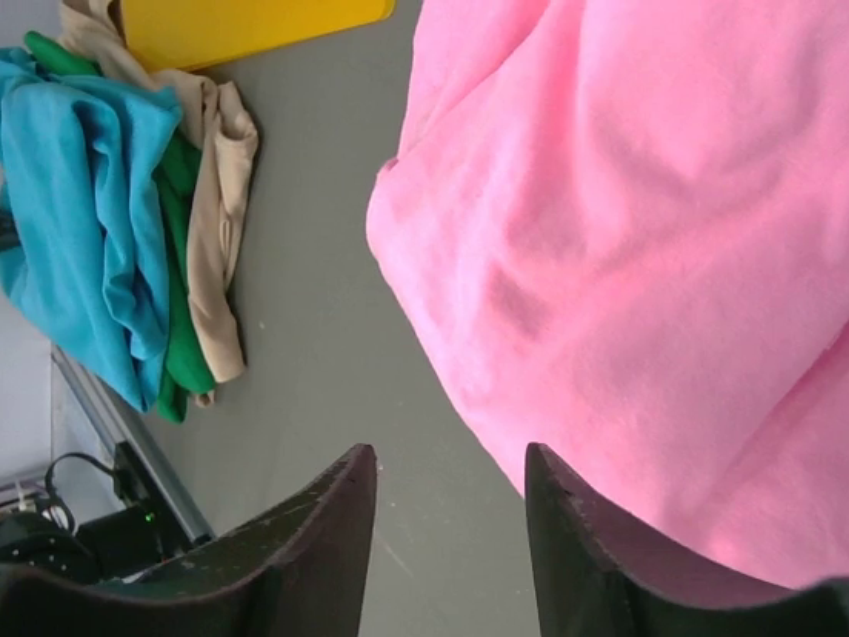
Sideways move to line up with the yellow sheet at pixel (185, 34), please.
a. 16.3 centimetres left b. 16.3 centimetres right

a

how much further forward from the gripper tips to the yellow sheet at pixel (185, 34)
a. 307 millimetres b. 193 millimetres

a

